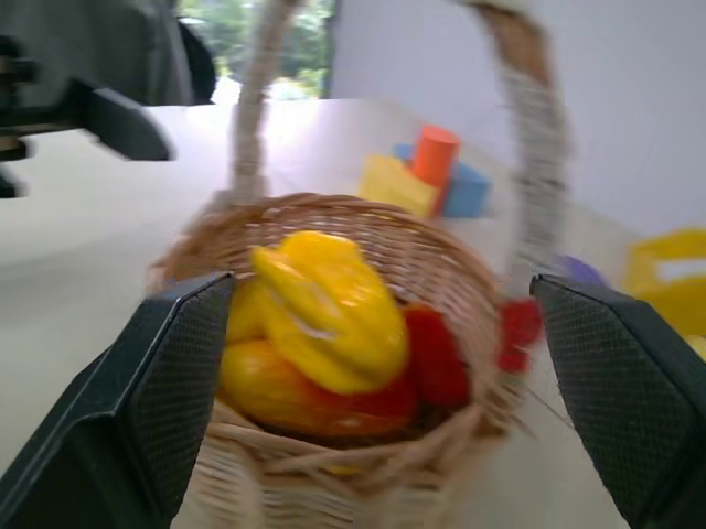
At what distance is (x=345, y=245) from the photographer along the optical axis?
0.780 feet

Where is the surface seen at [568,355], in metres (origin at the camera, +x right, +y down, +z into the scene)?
(0.044, 0.018, 0.087)

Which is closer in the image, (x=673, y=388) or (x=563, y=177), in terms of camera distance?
(x=673, y=388)

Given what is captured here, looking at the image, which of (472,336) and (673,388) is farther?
(472,336)

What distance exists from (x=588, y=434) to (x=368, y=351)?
0.134 m

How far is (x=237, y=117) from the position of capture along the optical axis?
22.4cm

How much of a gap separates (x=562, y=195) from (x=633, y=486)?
0.087 m

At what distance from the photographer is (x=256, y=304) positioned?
0.806 ft

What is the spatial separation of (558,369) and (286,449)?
0.095 metres

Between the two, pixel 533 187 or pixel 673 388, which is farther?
pixel 533 187

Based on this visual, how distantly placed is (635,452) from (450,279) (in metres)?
0.216

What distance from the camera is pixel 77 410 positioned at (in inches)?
2.19

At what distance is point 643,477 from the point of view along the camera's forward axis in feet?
0.213

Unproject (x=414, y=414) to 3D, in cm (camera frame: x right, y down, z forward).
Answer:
(3.7, 8.5, 24.3)

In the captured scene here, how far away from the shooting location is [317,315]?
21.0 cm

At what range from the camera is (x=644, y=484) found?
6.5 centimetres

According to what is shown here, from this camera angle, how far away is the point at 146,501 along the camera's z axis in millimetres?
63

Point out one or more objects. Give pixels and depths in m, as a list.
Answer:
- handle (533, 132): 0.126 m
